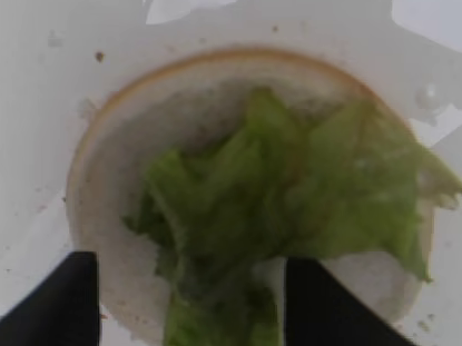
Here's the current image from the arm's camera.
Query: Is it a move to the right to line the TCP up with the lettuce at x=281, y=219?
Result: Yes.
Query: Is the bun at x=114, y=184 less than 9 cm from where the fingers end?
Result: Yes.
